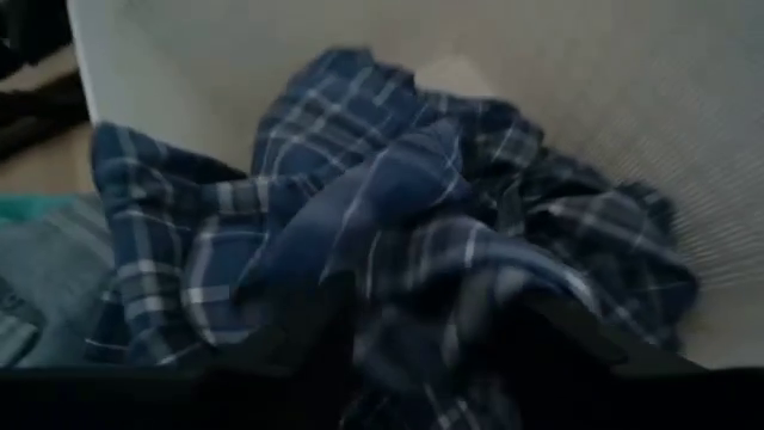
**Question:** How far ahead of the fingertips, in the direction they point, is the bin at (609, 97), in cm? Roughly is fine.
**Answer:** 20

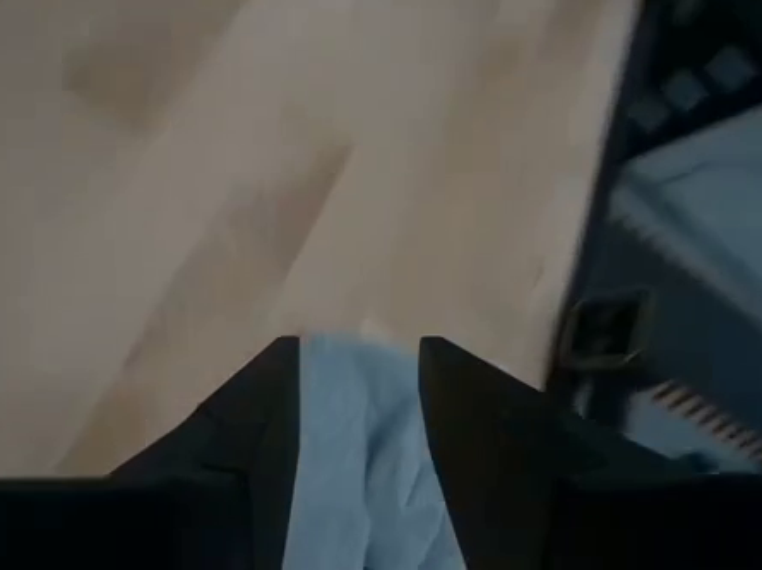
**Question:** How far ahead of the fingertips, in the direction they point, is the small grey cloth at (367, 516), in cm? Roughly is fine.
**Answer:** 9

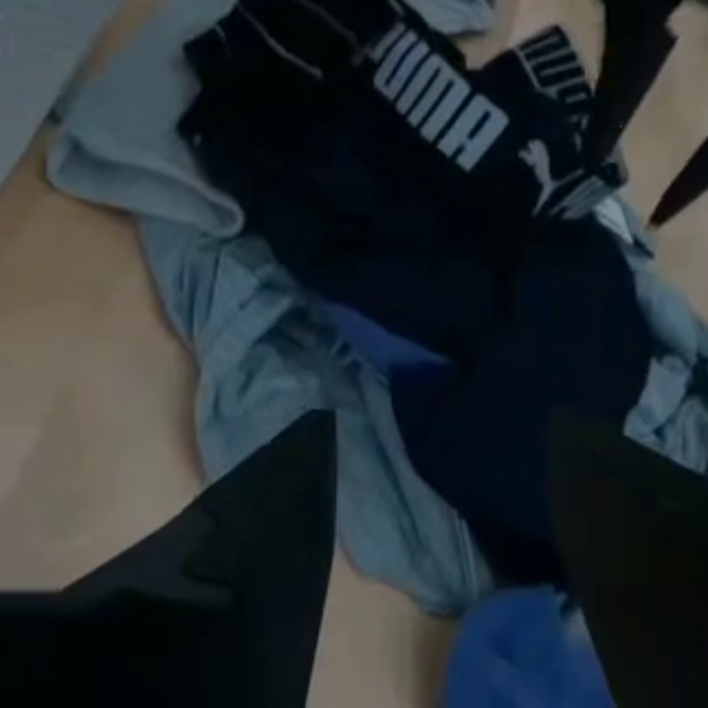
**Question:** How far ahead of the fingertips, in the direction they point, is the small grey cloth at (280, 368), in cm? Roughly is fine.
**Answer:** 15

